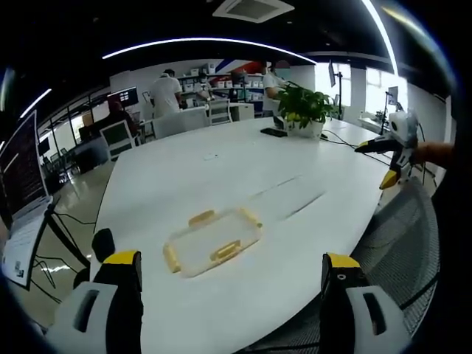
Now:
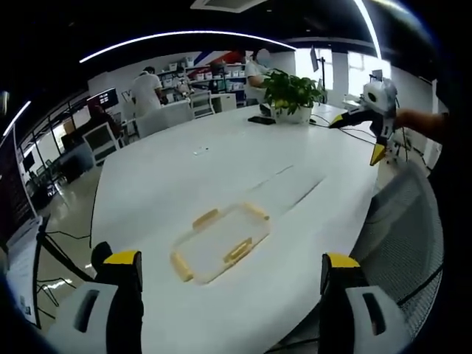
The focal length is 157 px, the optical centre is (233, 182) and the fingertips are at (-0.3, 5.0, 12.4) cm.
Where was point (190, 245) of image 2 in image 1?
[184, 241]
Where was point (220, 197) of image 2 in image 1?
[219, 200]
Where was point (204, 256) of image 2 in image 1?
[195, 252]
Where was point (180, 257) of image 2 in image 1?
[172, 250]
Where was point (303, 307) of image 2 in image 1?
[290, 308]
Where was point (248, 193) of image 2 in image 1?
[250, 199]
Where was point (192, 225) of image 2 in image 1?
[188, 222]
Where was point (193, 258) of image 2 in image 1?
[184, 252]
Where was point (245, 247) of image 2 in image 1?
[233, 248]
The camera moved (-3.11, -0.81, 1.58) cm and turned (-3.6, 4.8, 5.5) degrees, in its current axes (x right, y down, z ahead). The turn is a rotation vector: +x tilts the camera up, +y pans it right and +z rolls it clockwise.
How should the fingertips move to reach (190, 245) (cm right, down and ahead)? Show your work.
Match in image 1: (184, 241)
Lens distortion: small
Without the rotation = (184, 241) rotated by (3.6, -4.8, -5.5) degrees = (176, 237)
Parallax in x = 176 - 190 = -14 px
Pixels from centre = 176 - 233 = -57 px
Depth = (focal length * move right - pixels from centre * move ahead) / parallax = (157 * (-3.11) - (-57) * 1.58) / (-14) = (-488.27 - (-90.06)) / (-14) = -398.21 / (-14) = 28.4 cm
Right of the camera: about -8.4 cm
Down from the camera: about 12.4 cm
From the fingertips = (right, down, depth) - fingertips = (-8.4, 12.4, 28.4) - (-0.3, 5.0, 12.4) = (-8.1, 7.4, 16.0) cm
Between the fingers? no
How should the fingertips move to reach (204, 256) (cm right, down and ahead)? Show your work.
Match in image 1: (195, 252)
Lens distortion: small
Without the rotation = (195, 252) rotated by (3.6, -4.8, -5.5) degrees = (188, 246)
Parallax in x = 188 - 204 = -16 px
Pixels from centre = 188 - 233 = -45 px
Depth = (focal length * move right - pixels from centre * move ahead) / parallax = (157 * (-3.11) - (-45) * 1.58) / (-16) = (-488.27 - (-71.1)) / (-16) = -417.17 / (-16) = 26.1 cm
Right of the camera: about -5.3 cm
Down from the camera: about 13.6 cm
From the fingertips = (right, down, depth) - fingertips = (-5.3, 13.6, 26.1) - (-0.3, 5.0, 12.4) = (-5.0, 8.6, 13.7) cm
Between the fingers? no
